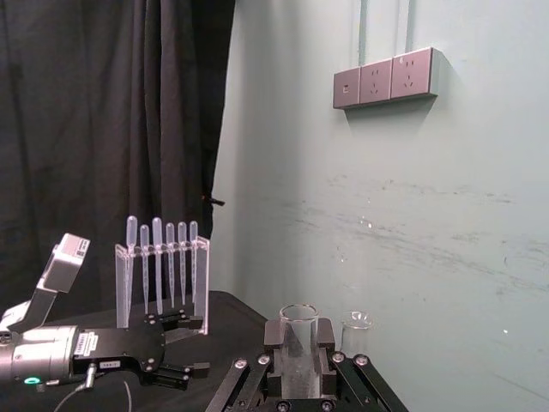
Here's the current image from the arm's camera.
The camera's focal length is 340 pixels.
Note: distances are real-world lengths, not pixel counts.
Q: Let me check the distance from the spot at pixel (33, 227) to the spot at pixel (209, 105). Roughly is fine.
A: 70 cm
Q: how far is it the spot at pixel (149, 181) to the spot at pixel (311, 23)
Roughly is fine.
A: 69 cm
Q: Are the camera and the spot at pixel (311, 23) separated by more than 60 cm? (Y/N)
A: Y
Q: How far is the spot at pixel (435, 191) away from the spot at pixel (327, 348)? Roughly is fine.
A: 65 cm
Q: Tell me the distance between the camera and the spot at pixel (435, 191). Roughly is fine.
A: 72 cm
Q: Need depth of the spot at pixel (33, 227) from the camera. Roughly is fine.
A: 106 cm
